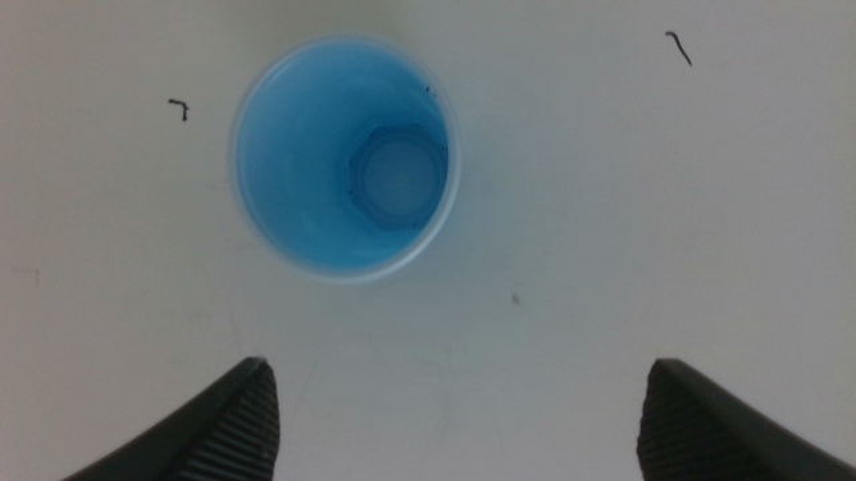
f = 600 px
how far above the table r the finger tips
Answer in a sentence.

The drop is 15.1 centimetres.

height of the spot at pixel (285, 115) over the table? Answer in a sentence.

Its height is 6.8 centimetres.

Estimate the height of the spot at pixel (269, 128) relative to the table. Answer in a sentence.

It's 7.4 centimetres up.

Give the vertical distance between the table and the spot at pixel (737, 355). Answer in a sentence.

It's 0.0 centimetres up.

